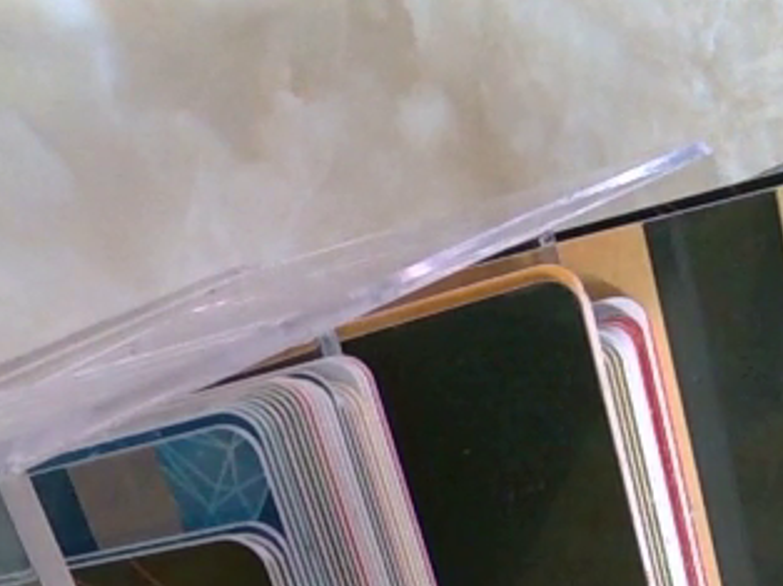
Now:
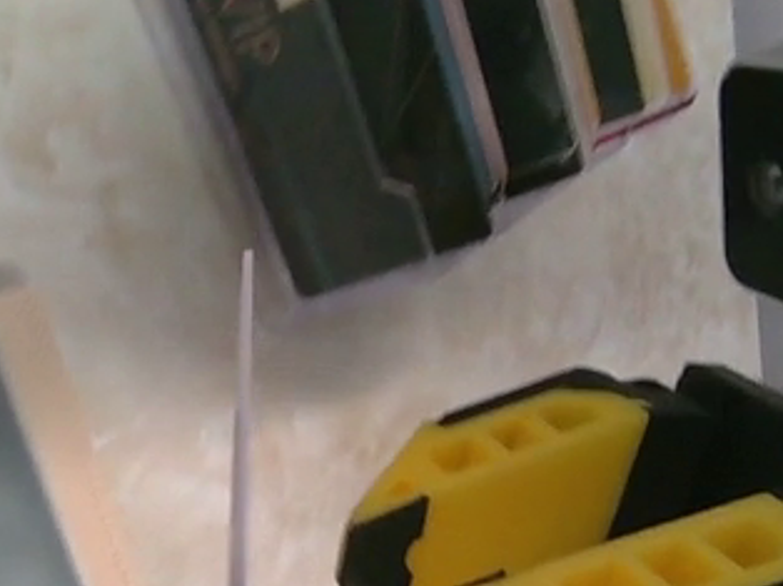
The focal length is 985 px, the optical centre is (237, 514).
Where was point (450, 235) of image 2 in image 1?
out of view
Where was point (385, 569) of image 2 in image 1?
moved
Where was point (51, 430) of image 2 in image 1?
out of view
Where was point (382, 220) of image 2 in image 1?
out of view
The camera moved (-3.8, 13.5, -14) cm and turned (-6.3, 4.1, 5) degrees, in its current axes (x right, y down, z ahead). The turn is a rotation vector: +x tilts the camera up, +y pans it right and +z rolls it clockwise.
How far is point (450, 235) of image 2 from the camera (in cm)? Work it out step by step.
Same point in image 1: out of view, so can't triangulate
Depth: about 25.0 cm
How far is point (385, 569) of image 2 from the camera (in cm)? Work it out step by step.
Same point in image 1: it moved, so can't triangulate
Depth: about 17.9 cm
